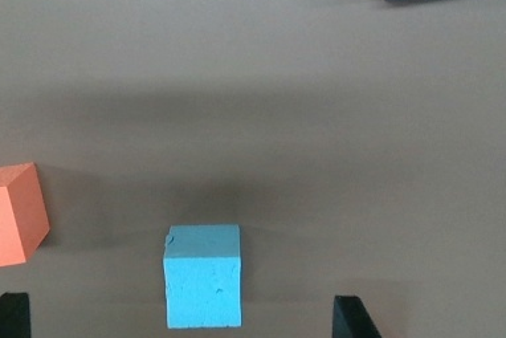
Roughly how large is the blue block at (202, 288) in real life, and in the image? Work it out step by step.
Actual span ≈ 7.9 cm
Opposite edges: (201, 225), (203, 326)
Span in the image = √((203 − 201)² + (326 − 225)²) = 101 px
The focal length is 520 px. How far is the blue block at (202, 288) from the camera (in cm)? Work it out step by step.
Distance = focal length × actual span / span in the image = 520 × 7.9 / 101 = 40.7 cm
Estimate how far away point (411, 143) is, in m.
0.429
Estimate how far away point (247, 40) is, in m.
0.412
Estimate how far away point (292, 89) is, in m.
0.420
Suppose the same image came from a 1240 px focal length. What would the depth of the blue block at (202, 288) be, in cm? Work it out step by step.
Distance = focal length × actual span / span in the image = 1240 × 7.9 / 101 = 97.0 cm
